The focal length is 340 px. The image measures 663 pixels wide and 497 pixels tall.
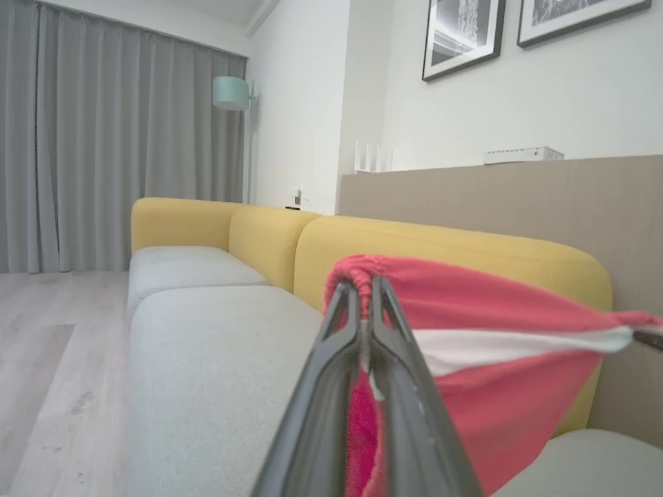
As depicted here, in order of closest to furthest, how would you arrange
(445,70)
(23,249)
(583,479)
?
(583,479), (445,70), (23,249)

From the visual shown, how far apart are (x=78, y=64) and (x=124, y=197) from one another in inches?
41.42

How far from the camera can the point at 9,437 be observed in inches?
37.84

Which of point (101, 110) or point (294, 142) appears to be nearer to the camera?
point (294, 142)

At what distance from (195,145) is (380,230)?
9.066 ft

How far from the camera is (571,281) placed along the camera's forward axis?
0.60m

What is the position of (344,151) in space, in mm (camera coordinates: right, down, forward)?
(73, -517, 1823)

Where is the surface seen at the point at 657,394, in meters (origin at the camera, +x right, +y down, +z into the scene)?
(0.685, 0.307, 0.610)

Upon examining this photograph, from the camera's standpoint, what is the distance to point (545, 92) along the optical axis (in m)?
1.11

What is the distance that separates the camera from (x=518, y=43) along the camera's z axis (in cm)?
117.0

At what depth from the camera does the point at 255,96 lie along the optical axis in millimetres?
3153

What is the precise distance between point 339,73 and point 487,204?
47.52 inches

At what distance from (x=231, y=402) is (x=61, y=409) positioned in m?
0.90

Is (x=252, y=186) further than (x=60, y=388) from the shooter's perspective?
Yes

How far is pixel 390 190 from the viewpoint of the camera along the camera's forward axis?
1464mm

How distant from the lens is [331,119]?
1893 mm

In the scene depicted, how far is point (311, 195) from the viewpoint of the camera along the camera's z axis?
211.7 cm
